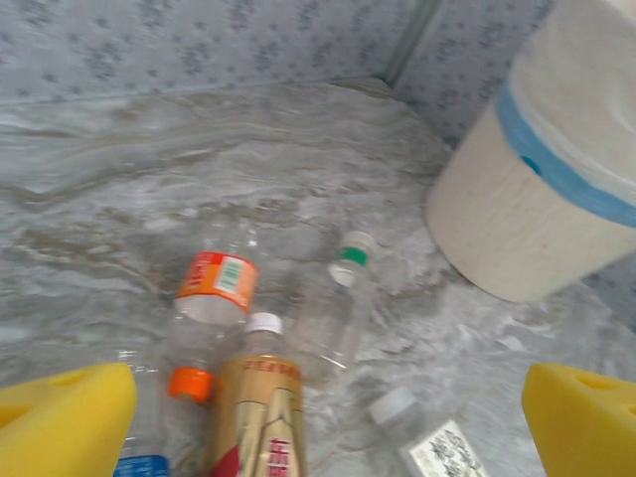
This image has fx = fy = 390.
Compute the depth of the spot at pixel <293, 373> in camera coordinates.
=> 11.3 inches
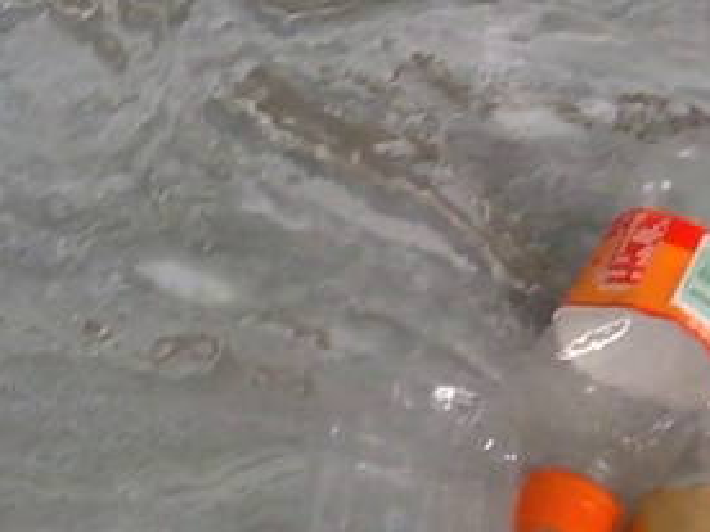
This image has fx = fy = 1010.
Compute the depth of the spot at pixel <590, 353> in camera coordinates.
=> 12.2 inches
